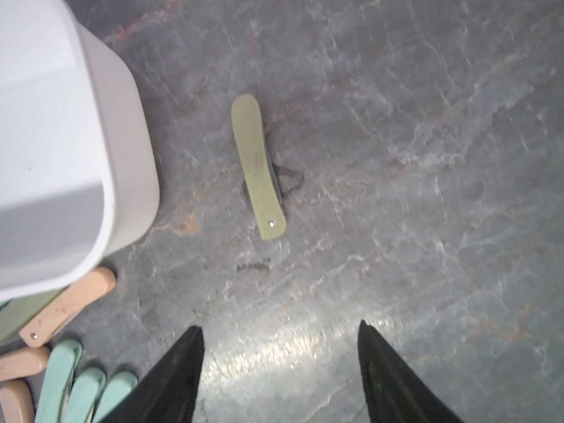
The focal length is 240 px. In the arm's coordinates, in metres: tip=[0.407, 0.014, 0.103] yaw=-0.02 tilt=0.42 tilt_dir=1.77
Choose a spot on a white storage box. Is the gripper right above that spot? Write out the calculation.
White storage box: at (49, 184)
Where the gripper would land: (289, 269)
Error right in the image ≈ -0.202 m
Error up in the image ≈ 0.062 m
Image right, in the arm's axes = (cos(yaw), sin(yaw)) = (cos(-0.02), sin(-0.02)) = (1.000, -0.020)
Image up, in the arm's axes = (-sin(yaw), cos(yaw)) = (0.020, 1.000)
Move = error right · image right + error up · image up = -0.202 · (1.000, -0.020) + 0.062 · (0.020, 1.000) = (-0.201, 0.066) m
Target = tip + move = (0.407, 0.014) + (-0.201, 0.066) = (0.206, 0.080) m
Distance to move = √((-0.201)² + 0.066²) = 0.212 m
Lined up (within 0.02 m)? 0.212 ≥ 0.02, so no
